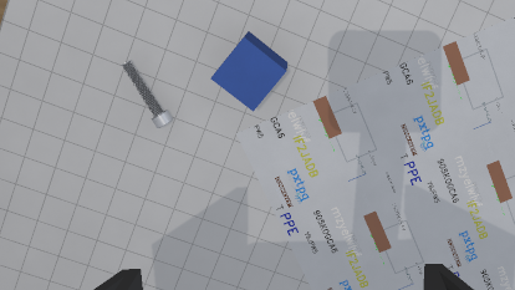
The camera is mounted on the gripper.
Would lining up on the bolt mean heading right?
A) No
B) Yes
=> A) No
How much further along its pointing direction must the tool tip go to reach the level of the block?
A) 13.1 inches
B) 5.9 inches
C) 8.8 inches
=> C) 8.8 inches
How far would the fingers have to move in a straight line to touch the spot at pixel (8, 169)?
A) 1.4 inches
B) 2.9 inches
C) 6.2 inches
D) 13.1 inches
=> D) 13.1 inches
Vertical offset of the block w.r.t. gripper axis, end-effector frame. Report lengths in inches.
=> up 0.4 inches
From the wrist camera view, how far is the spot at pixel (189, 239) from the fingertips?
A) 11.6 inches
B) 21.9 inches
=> A) 11.6 inches
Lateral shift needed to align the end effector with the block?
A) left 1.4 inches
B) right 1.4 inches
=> A) left 1.4 inches
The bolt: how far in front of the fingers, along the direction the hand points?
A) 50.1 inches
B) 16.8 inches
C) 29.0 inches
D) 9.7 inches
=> D) 9.7 inches
